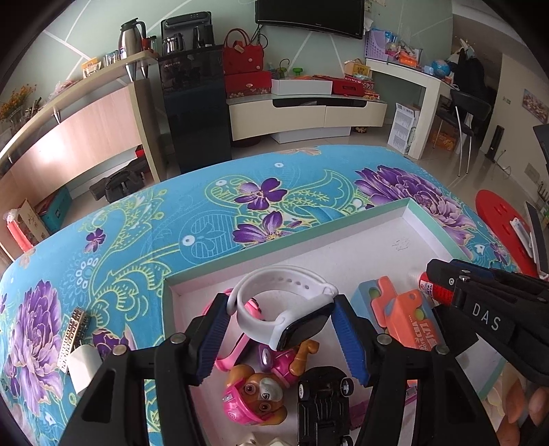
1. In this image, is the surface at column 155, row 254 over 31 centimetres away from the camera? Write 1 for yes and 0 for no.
0
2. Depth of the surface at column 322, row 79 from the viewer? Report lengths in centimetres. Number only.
116.5
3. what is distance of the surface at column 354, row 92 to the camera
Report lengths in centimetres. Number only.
125.8
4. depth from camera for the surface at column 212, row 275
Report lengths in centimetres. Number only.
17.9
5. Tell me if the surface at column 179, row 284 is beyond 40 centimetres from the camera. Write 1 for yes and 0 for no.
0
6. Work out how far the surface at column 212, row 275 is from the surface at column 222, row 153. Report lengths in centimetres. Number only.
112.3
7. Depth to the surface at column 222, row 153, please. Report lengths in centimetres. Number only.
112.3
